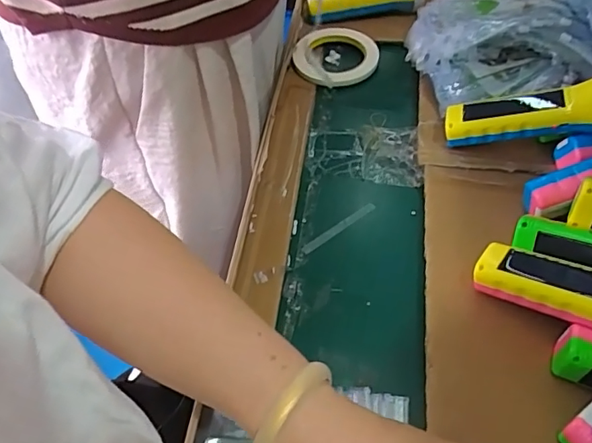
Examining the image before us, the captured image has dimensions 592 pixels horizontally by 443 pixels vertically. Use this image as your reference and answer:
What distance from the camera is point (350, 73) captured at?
0.645 meters

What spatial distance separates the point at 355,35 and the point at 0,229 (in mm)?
517

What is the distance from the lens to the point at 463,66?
21.70 inches

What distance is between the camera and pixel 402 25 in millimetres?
639

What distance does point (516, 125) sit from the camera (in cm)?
47.1

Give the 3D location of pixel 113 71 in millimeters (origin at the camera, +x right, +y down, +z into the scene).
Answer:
(-154, -127, 438)

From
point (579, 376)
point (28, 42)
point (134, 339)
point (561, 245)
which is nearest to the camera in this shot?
point (134, 339)

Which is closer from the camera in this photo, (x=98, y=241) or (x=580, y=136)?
(x=98, y=241)

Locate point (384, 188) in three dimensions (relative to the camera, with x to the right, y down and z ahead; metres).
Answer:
(0.092, -0.034, 0.517)

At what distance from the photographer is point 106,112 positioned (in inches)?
18.68

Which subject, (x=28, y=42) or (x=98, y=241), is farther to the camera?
(x=28, y=42)

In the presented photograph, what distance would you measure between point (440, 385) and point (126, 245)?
0.790 feet

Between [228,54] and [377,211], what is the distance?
205mm

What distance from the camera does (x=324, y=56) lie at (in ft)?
2.196

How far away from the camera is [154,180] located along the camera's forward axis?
0.518 meters

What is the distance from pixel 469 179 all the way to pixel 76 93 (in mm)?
378

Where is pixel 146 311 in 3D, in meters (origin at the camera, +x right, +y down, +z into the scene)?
(-0.087, 0.053, 0.296)

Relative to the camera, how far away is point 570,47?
52.1 centimetres

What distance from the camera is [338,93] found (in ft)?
2.077

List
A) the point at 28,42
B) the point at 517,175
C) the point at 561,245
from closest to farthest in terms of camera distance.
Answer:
the point at 561,245
the point at 28,42
the point at 517,175

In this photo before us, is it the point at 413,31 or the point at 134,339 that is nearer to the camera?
the point at 134,339

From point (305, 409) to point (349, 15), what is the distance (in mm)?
578

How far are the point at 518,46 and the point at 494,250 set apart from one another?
258mm
